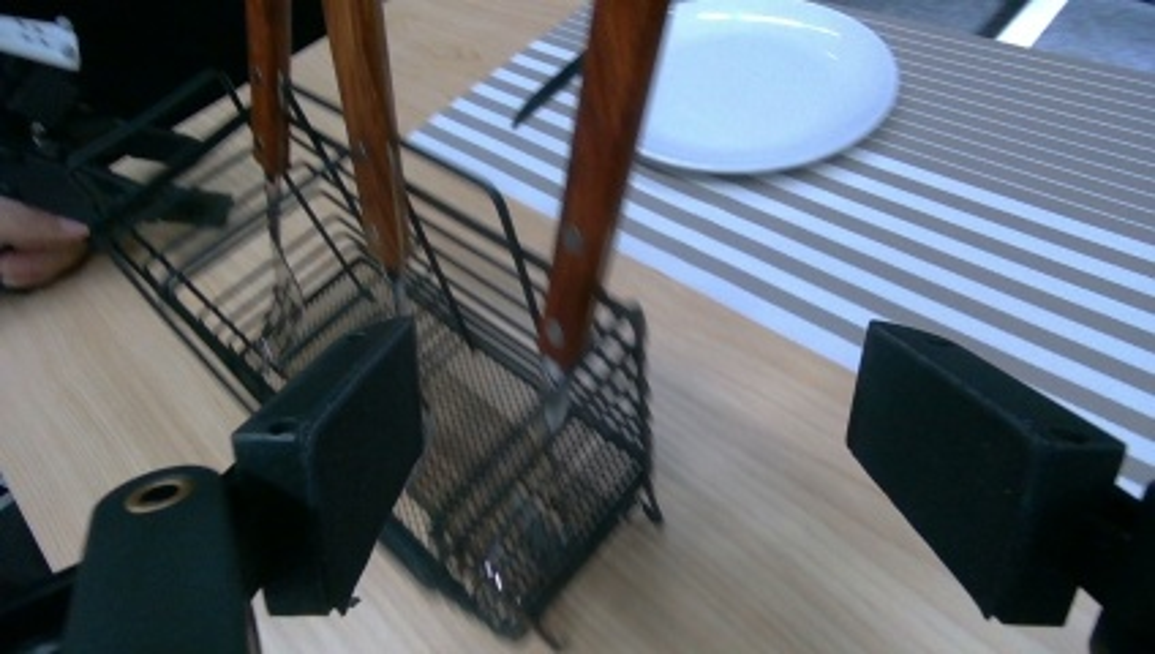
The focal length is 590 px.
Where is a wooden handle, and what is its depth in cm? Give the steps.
Location: (382, 222)
Endpoints: (349, 138), (395, 130)
Apparent span = sqrt((395 - 349)^2 + (138 - 130)^2) = 47 px
Actual span ≈ 1.3 cm
Distance = focal length * actual span / apparent span = 590 * 1.3 / 47 = 16.3 cm
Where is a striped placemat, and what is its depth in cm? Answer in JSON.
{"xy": [968, 230], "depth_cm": 31.5}
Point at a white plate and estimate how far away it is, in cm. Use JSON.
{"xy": [774, 74], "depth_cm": 40.8}
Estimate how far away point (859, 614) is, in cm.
22.0
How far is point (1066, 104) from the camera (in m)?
0.360
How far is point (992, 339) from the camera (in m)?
0.276
